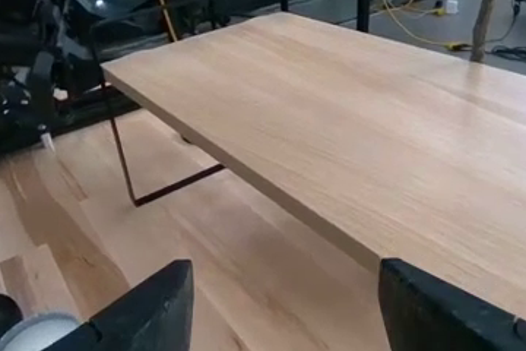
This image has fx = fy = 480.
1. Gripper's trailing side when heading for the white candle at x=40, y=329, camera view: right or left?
Right.
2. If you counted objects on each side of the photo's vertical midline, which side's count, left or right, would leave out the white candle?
Right.
